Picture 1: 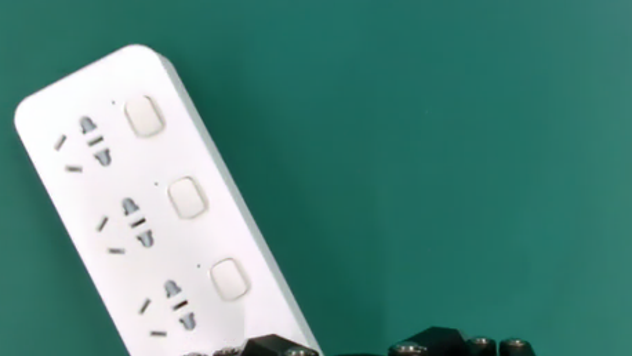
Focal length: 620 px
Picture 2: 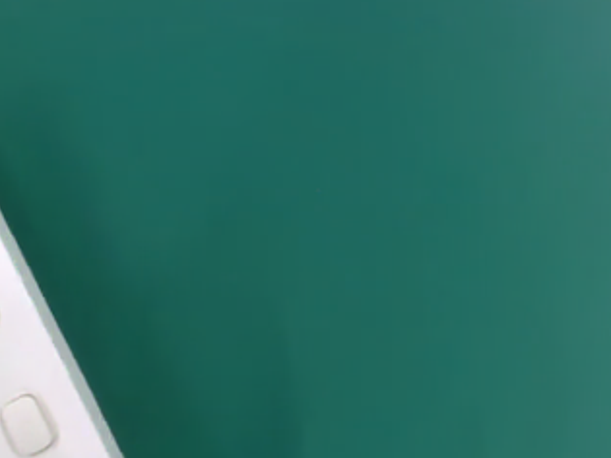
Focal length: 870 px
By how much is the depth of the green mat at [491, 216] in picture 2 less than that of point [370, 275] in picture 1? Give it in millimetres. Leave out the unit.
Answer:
59
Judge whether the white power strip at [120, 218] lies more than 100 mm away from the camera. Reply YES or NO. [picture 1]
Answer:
YES
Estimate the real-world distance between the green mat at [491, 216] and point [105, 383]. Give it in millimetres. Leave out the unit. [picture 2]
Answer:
120
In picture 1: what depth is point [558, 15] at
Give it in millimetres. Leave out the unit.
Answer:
311
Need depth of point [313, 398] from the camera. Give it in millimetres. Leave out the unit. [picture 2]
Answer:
247
